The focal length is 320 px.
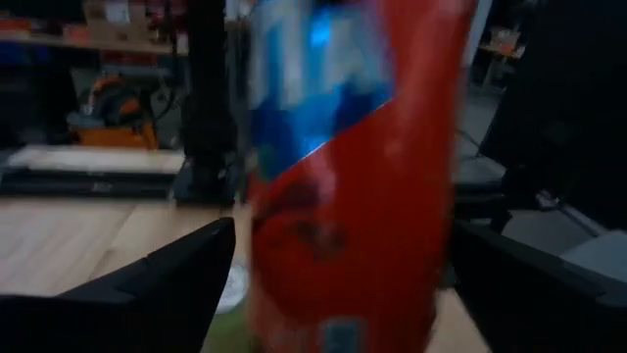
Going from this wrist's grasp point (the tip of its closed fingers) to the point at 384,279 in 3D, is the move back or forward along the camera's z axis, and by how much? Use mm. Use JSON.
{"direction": "back", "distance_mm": 24}

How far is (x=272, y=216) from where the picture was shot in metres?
0.088

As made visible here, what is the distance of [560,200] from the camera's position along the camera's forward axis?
2348 mm

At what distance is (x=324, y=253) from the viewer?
8.4 cm

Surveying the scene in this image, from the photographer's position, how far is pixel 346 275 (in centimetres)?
8.5

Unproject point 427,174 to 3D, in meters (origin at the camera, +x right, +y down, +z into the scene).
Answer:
(0.030, -0.001, 0.085)

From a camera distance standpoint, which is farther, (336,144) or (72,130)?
(72,130)

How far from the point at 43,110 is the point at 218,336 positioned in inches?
106.78

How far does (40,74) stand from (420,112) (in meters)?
3.010

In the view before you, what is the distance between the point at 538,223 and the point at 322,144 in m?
2.580

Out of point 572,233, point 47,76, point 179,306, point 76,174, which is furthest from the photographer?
point 47,76

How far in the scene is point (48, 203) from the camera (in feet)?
1.639

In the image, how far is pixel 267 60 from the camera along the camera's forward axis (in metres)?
0.085

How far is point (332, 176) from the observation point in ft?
0.271

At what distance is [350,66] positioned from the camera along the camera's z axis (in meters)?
0.080

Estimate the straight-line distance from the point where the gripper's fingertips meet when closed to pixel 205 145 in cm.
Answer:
43.8

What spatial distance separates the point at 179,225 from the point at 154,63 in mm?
3291

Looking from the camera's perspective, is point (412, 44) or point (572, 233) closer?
point (412, 44)

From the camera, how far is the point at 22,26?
215.9 cm

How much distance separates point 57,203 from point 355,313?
59.3 centimetres

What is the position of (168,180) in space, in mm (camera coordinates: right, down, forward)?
(-267, 3, 576)

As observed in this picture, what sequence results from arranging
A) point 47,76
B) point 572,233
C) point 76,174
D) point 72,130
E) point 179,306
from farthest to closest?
point 47,76
point 572,233
point 72,130
point 76,174
point 179,306

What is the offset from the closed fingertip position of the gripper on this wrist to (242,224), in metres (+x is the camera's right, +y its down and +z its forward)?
(-0.125, 0.052, 0.391)

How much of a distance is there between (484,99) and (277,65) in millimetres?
5399

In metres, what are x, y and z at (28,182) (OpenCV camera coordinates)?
(-0.474, 0.006, 0.520)

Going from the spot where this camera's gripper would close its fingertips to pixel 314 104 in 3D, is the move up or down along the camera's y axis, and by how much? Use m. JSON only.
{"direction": "up", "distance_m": 0.038}

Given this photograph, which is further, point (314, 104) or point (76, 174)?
point (76, 174)
